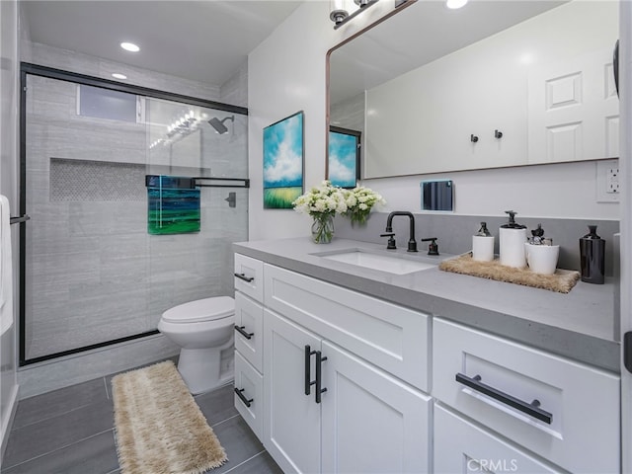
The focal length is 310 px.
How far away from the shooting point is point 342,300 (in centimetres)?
93

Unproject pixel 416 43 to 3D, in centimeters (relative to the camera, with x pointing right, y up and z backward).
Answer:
(44, 86, -137)

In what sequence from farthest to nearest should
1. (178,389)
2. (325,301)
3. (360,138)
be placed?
(178,389) → (360,138) → (325,301)

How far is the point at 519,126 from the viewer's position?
1.07m

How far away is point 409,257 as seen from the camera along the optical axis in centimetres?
127

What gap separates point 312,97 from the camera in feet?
6.40

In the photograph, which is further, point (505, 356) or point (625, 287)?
point (505, 356)

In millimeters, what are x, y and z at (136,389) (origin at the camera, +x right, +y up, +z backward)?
(-1155, -983, -1996)

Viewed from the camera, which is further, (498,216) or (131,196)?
(131,196)

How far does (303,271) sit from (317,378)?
0.35 metres

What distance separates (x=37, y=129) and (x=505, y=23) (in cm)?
277

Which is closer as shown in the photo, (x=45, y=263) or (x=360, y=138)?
(x=360, y=138)

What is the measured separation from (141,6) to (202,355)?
227 cm

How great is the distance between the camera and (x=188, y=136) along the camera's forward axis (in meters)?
2.52

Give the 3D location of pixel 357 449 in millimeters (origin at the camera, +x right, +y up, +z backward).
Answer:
(121, -615, -896)

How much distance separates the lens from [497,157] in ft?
3.72

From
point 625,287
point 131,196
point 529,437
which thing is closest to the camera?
point 625,287

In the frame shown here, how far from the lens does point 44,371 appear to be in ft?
6.58

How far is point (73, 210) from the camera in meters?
2.26

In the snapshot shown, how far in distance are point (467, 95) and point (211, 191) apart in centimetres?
206

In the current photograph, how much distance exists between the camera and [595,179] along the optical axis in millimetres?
931

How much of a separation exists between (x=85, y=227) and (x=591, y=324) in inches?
111

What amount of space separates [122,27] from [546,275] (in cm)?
286
